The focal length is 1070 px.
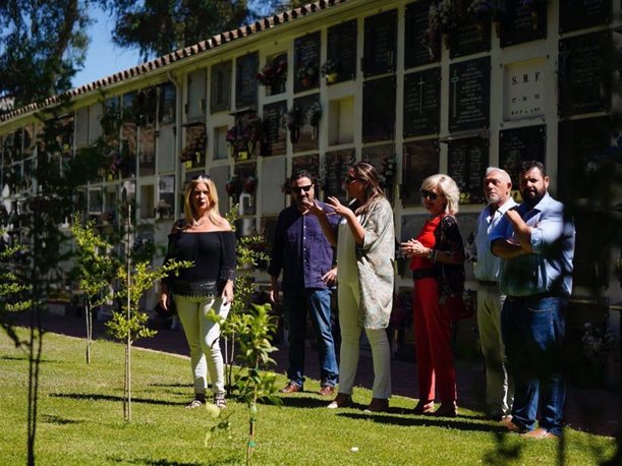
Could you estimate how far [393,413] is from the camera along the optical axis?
7.51 metres

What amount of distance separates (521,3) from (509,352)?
11.3 metres

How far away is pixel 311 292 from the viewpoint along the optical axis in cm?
859

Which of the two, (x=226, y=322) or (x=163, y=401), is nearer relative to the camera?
(x=226, y=322)

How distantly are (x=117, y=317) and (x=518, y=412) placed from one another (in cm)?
291

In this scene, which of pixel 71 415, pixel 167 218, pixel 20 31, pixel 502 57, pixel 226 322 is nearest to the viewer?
pixel 226 322

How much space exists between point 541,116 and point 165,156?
11.0 metres

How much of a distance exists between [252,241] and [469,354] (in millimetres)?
8321

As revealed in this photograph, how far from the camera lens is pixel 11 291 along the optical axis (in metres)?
10.1

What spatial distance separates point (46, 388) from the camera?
8717 mm

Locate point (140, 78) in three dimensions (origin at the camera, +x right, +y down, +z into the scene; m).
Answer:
(-3.47, -3.15, 21.77)

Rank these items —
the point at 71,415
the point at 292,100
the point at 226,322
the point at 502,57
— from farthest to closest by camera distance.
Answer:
the point at 292,100 → the point at 502,57 → the point at 71,415 → the point at 226,322

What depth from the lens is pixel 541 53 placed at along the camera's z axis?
11.8 metres

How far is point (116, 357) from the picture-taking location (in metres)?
12.2

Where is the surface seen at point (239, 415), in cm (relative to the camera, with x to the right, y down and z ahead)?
(-48, 123, 718)

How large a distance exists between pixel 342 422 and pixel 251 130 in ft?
36.3

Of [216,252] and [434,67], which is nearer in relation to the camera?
[216,252]

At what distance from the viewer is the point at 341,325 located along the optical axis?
7.71 metres

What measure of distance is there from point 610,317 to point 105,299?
5.53 metres

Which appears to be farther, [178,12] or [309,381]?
[178,12]

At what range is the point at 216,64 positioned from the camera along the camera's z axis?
19464mm

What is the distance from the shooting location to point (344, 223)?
766cm

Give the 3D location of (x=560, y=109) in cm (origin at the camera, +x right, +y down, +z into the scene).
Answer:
(31, -15, 133)
